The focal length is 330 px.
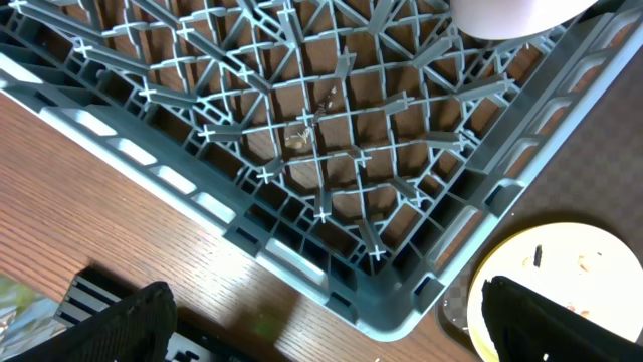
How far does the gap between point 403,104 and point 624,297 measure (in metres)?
0.325

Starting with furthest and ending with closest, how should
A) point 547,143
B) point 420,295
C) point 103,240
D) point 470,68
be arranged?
point 103,240 > point 470,68 > point 420,295 > point 547,143

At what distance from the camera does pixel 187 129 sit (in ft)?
1.070

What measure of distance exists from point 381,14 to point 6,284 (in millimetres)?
1165

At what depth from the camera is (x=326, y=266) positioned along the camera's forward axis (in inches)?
11.98

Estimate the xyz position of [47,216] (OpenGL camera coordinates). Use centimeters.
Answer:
(-30.1, -3.8, -35.1)

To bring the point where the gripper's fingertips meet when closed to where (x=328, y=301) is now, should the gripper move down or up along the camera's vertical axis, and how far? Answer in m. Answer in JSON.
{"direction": "down", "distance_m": 0.061}

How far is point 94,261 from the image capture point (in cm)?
35.9

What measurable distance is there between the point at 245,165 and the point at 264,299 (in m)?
0.153

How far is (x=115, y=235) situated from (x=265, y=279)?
0.171m

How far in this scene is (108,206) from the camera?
0.349m

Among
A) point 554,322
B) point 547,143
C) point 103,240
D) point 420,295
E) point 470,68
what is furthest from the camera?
point 103,240

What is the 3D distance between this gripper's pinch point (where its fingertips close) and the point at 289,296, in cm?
28.8

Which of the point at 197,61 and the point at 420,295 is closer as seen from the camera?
the point at 420,295

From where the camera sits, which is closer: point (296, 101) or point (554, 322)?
point (554, 322)

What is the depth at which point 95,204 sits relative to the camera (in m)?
0.349

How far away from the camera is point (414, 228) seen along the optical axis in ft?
1.101

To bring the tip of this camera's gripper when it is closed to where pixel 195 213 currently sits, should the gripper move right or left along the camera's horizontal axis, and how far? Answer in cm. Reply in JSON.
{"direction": "left", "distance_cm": 9.6}

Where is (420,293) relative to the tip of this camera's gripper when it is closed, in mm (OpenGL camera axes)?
(81, -59, -176)

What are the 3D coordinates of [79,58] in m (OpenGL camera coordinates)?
(-0.236, 0.119, -0.312)

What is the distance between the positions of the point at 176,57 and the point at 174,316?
27.7 cm

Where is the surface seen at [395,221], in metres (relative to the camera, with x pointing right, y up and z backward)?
(0.074, -0.042, -0.341)

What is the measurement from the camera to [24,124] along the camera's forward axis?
1.100 feet

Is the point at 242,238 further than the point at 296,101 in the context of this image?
No

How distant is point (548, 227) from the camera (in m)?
0.338

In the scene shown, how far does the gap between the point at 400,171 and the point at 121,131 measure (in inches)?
10.26

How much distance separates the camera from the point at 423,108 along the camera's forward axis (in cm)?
31.8
